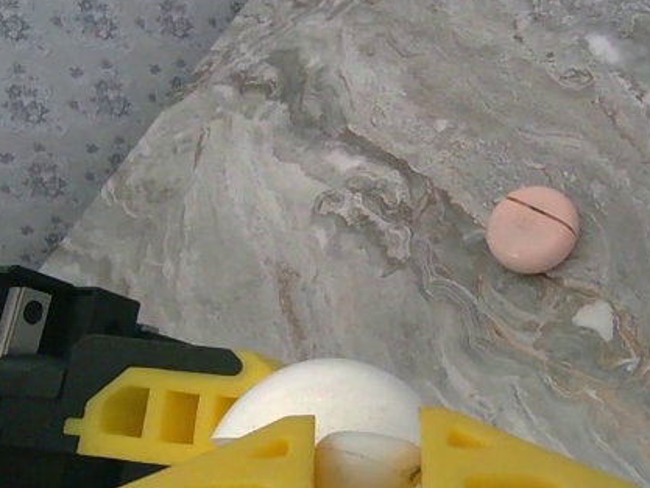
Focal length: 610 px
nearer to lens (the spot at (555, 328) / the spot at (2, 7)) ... The spot at (555, 328)
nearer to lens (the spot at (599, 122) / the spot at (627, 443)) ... The spot at (627, 443)
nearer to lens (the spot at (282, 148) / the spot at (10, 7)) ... The spot at (282, 148)
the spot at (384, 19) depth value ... 514 mm
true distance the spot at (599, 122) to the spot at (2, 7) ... 562 mm
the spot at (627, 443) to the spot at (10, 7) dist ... 643 mm
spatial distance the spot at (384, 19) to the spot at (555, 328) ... 321 mm
